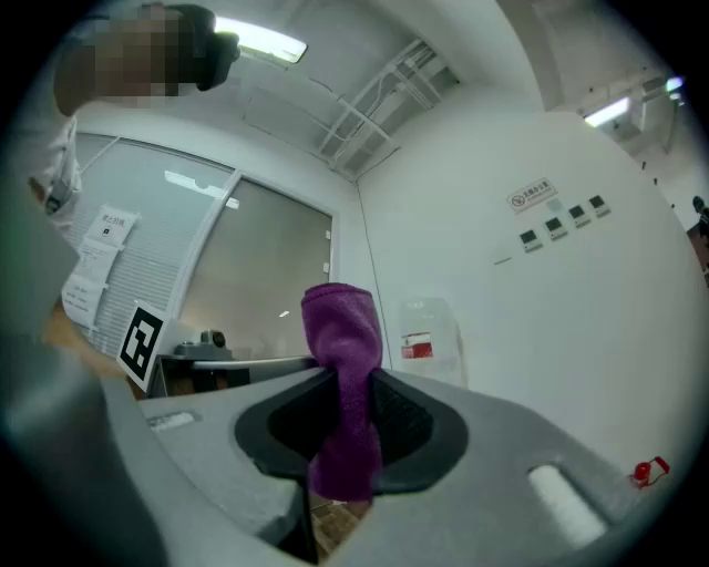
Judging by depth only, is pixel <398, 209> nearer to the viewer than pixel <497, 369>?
No.

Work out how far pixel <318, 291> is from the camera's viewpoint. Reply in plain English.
The range from the camera to pixel <318, 291> is 10.8 cm.

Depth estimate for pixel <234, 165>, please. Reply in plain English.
From the lens, pixel <234, 165> is about 105.0 cm away.

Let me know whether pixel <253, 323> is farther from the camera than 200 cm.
No.

